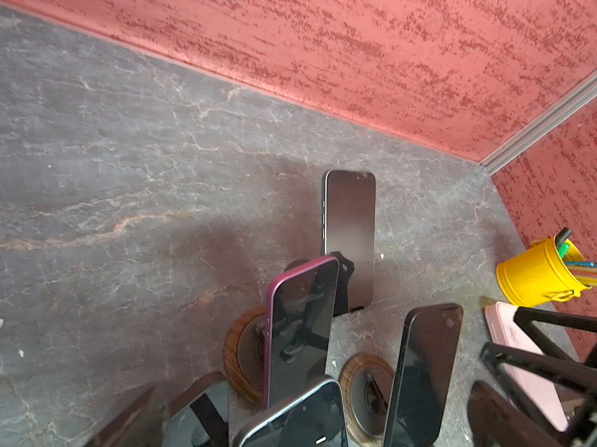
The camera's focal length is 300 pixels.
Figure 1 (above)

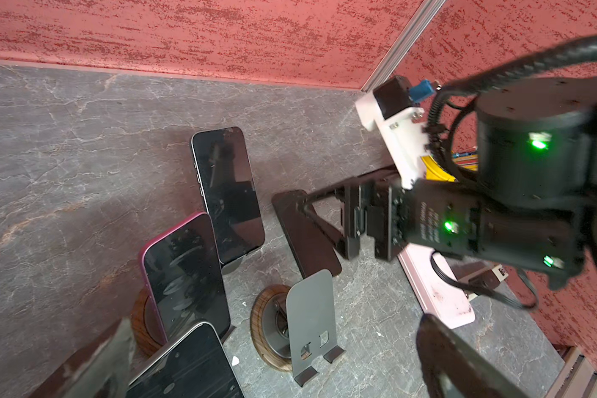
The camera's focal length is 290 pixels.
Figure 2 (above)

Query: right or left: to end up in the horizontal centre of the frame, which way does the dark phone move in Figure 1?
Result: Left
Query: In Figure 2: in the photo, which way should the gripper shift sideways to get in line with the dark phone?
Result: Left
